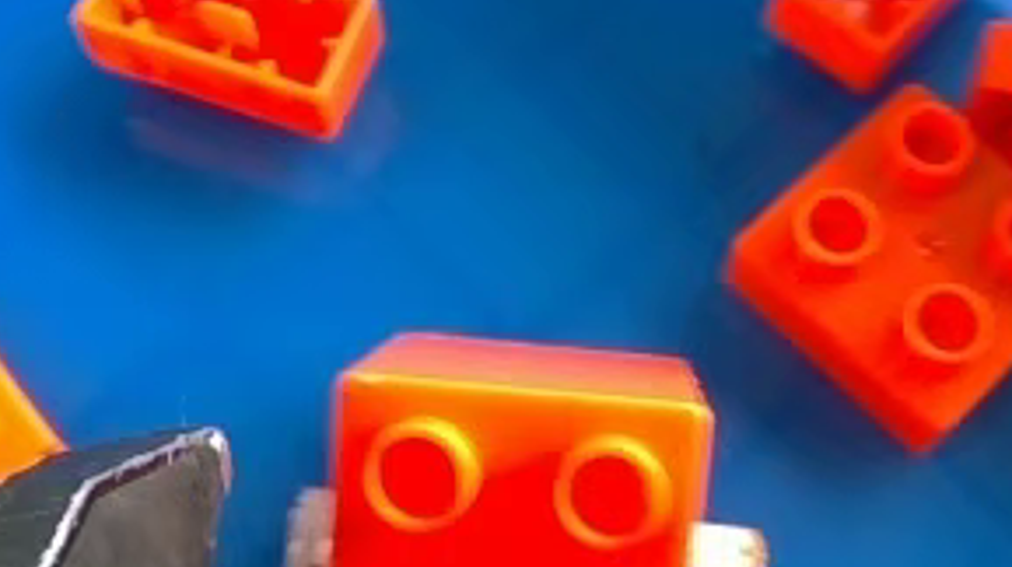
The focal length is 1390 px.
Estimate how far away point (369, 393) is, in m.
0.121
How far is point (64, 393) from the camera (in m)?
0.152
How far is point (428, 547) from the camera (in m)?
0.122
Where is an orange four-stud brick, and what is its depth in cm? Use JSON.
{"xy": [516, 544], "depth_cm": 12.2}
